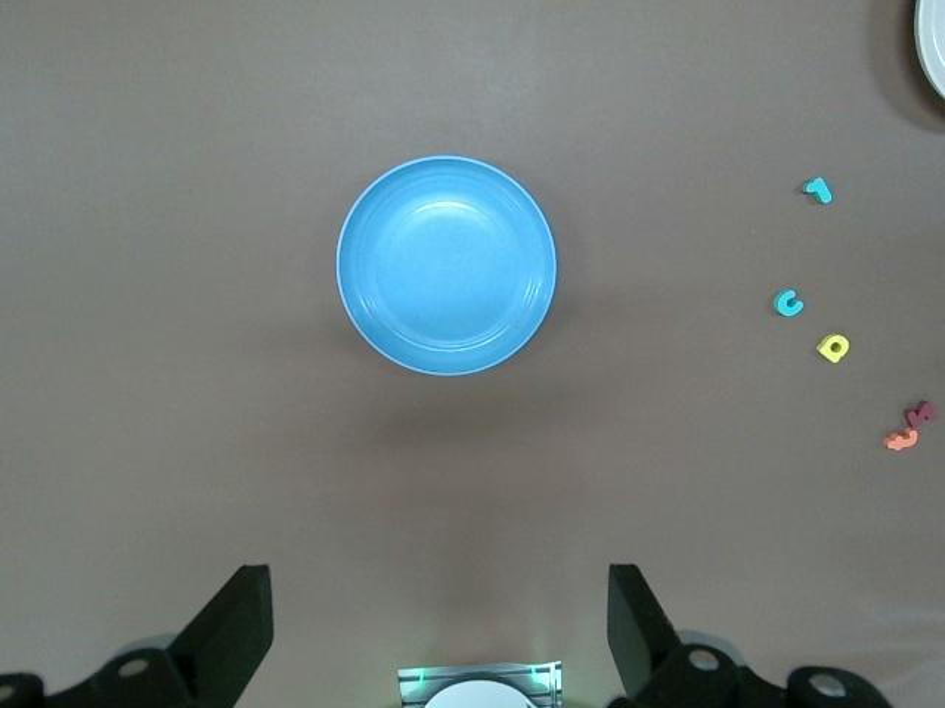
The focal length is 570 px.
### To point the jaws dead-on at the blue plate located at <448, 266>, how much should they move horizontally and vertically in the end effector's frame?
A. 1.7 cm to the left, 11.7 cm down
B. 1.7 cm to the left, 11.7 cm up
B.

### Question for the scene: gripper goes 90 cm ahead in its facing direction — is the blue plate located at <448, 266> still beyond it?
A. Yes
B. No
B.

